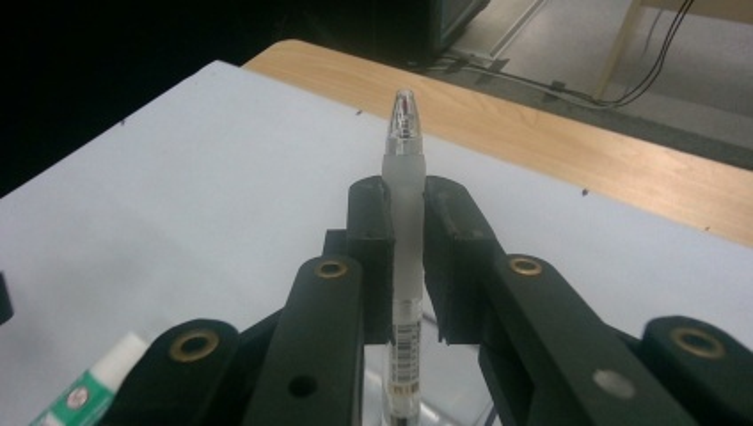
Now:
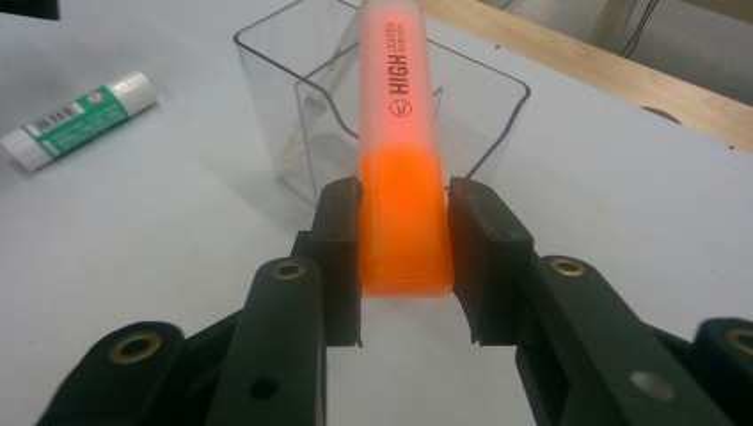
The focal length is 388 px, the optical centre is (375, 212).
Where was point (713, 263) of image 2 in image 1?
out of view
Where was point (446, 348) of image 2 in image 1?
out of view
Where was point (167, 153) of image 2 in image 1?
out of view
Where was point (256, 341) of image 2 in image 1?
on the gripper
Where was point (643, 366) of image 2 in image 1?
on the gripper
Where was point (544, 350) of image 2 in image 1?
on the gripper
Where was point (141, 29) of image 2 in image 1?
[136, 226]
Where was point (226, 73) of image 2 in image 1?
[247, 290]
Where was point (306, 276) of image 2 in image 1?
on the gripper
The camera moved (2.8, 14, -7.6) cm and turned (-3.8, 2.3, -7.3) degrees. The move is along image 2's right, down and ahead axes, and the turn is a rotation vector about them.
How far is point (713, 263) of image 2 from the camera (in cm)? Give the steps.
Match in image 1: out of view, so can't triangulate
Depth by eye ≈ 23.6 cm
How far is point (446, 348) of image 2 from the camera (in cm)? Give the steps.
Match in image 1: out of view, so can't triangulate
Depth by eye ≈ 20.2 cm
